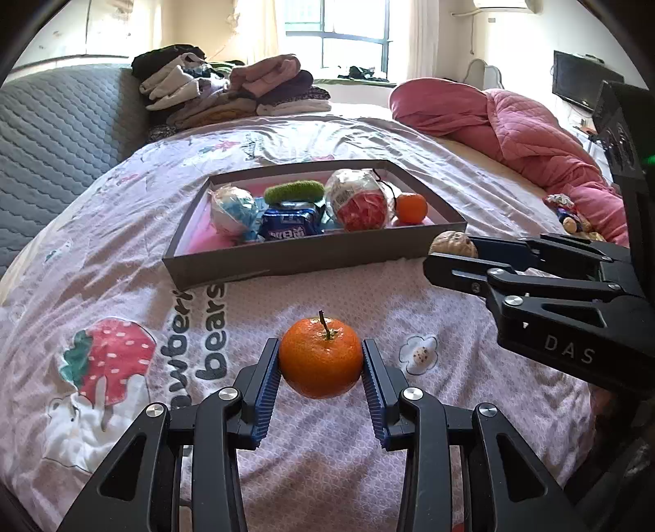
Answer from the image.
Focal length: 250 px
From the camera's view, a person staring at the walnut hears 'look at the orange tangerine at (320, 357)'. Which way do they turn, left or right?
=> left
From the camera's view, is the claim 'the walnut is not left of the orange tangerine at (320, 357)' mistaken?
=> no
